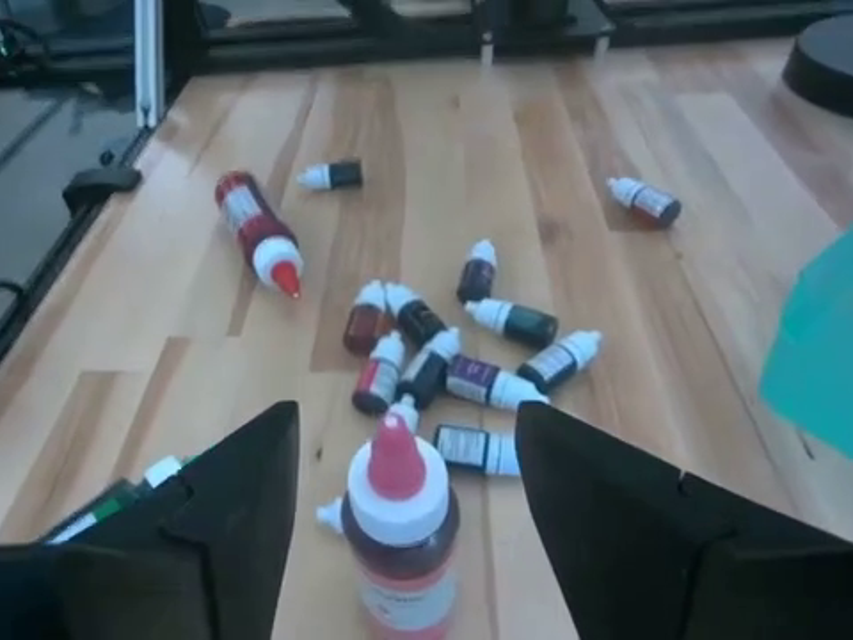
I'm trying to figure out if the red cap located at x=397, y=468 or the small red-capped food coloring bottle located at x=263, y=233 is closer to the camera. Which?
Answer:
red cap
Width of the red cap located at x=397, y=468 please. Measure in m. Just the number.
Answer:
0.013
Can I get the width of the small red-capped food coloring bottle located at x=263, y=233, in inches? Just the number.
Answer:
1.1
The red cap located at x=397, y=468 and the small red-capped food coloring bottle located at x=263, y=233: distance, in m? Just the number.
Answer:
0.229
